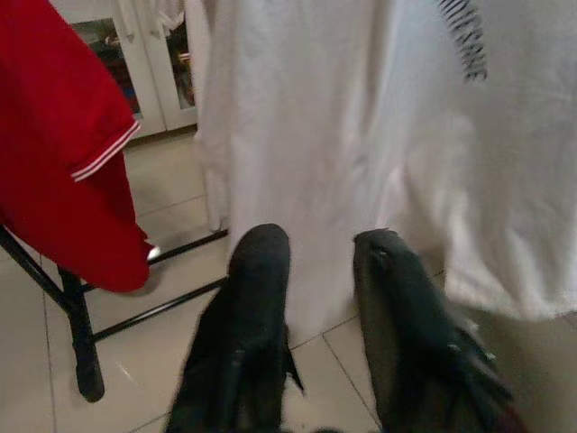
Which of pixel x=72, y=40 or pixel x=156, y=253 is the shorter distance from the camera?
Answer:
Pixel x=72, y=40.
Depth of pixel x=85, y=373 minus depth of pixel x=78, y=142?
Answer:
About 348 millimetres.
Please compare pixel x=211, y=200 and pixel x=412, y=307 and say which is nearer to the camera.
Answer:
Pixel x=412, y=307.
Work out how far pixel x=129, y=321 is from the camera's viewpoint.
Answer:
About 823 millimetres.
